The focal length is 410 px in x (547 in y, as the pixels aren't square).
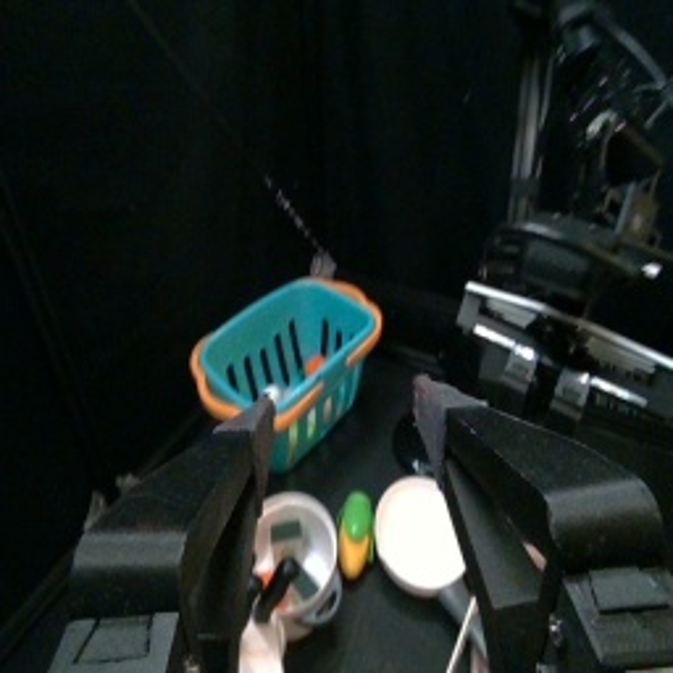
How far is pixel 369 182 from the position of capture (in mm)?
888

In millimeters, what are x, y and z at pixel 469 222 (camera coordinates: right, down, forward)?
(284, -181, 830)

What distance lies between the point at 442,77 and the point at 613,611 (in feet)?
2.685

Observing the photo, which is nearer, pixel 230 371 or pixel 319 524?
pixel 319 524

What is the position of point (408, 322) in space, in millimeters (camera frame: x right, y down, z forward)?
(165, -29, 857)

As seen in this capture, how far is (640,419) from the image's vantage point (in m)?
0.615

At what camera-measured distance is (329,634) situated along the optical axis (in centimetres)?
44.8

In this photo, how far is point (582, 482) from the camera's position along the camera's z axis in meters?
0.077

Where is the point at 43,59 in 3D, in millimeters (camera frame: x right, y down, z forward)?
(-305, -225, 432)

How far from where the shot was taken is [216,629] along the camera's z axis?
0.099 m

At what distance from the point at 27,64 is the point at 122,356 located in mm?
271

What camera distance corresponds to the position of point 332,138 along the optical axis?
885 millimetres

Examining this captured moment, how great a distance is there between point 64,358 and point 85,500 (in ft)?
0.504

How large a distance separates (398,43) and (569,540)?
2.744 feet

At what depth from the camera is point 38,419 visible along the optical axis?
473 millimetres

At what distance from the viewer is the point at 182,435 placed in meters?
0.662

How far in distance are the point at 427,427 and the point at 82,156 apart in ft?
1.668

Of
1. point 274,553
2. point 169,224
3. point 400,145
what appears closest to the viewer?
point 274,553

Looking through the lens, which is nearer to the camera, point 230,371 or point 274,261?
point 230,371

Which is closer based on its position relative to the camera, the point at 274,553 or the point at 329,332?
the point at 274,553

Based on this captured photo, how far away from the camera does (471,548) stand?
109 millimetres

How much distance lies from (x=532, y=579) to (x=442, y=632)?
397mm

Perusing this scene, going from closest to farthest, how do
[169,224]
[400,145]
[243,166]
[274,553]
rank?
1. [274,553]
2. [169,224]
3. [243,166]
4. [400,145]
